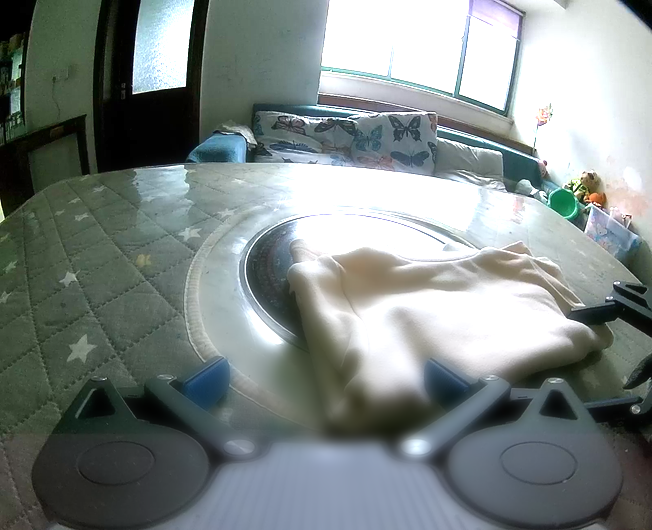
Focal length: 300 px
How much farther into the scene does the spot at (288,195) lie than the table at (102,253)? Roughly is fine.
15 centimeters.
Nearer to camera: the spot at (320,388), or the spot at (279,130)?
The spot at (320,388).
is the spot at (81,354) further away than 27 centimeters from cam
Nope.
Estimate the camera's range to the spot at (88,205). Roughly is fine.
33 centimeters.
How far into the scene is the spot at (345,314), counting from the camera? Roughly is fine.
18 centimeters.
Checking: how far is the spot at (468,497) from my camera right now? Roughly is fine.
4 centimeters.
